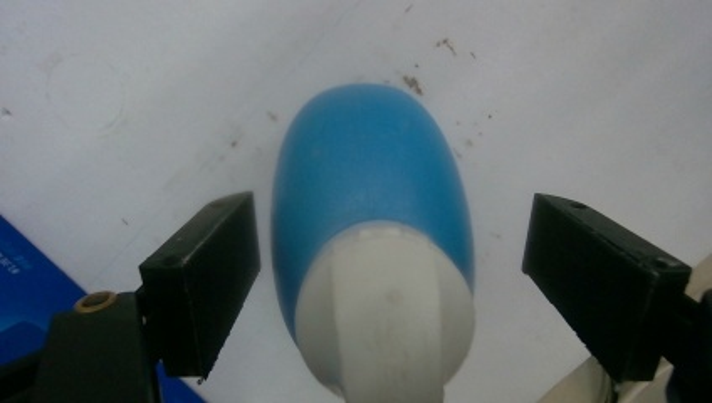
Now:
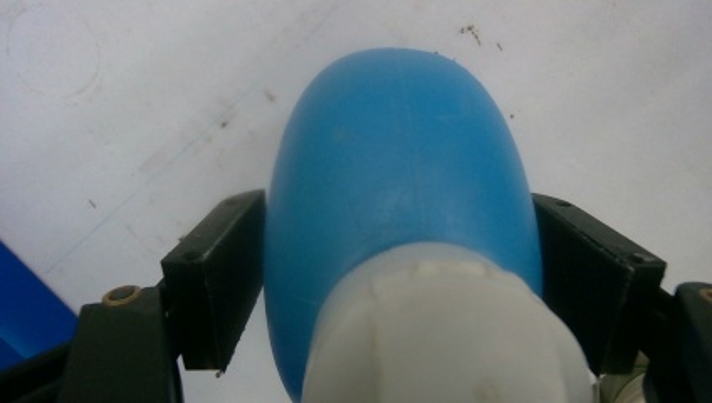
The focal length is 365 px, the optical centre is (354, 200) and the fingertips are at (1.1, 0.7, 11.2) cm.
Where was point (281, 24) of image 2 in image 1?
[277, 52]
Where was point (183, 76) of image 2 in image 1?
[196, 105]
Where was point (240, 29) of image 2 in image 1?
[243, 60]
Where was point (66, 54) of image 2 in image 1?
[96, 94]
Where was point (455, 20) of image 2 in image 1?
[431, 36]
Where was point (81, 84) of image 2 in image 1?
[110, 119]
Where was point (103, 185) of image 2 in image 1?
[133, 205]
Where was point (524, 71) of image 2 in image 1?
[498, 75]
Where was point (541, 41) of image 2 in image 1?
[511, 46]
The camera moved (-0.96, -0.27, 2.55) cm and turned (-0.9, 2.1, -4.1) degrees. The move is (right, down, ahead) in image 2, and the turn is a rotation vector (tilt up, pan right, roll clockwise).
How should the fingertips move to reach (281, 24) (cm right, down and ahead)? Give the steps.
Match in image 1: (277, 52)
Lens distortion: small, but there's too little parallax to triangulate reliably
Depth ≈ 20.7 cm
Right of the camera = (x - centre x) · depth / focal length = (281 - 354) · 20.7 / 365 = -4.1 cm
Down from the camera = (y - centre y) · depth / focal length = (24 - 200) · 20.7 / 365 = -10.0 cm
From the fingertips = (right, down, depth) - fingertips = (-4.1, -10.0, 20.7) - (1.1, 0.7, 11.2) = (-5.2, -10.7, 9.5) cm
Would closing now pinch that exact spot? no
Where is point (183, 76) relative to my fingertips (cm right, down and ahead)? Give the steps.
Match in image 1: (196, 105)
Lens distortion: small
With the camera's turn undone = (196, 105) rotated by (0.9, -2.1, 4.1) degrees = (187, 85)
Parallax in y = 85 - 76 = 9 px, too small to triangulate
Depth ≈ 20.9 cm
Right of the camera = (x - centre x) · depth / focal length = (183 - 354) · 20.9 / 365 = -9.8 cm
Down from the camera = (y - centre y) · depth / focal length = (76 - 200) · 20.9 / 365 = -7.1 cm
From the fingertips = (right, down, depth) - fingertips = (-9.8, -7.1, 20.9) - (1.1, 0.7, 11.2) = (-10.9, -7.8, 9.7) cm
Would closing now pinch that exact spot? no
